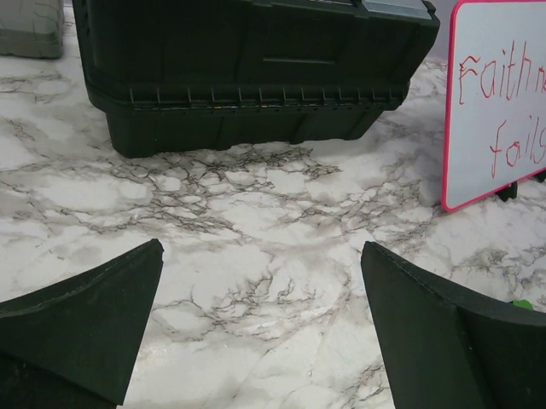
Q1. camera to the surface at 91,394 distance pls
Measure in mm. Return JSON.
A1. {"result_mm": 95}

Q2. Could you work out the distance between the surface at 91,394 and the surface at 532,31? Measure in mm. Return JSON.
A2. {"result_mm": 711}

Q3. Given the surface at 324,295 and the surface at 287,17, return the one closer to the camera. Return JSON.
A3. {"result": "surface at 287,17"}

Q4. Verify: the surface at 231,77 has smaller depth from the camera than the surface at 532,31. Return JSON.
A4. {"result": true}

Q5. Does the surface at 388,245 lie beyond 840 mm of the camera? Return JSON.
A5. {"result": false}

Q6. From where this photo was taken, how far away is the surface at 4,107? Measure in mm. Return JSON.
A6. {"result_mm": 399}

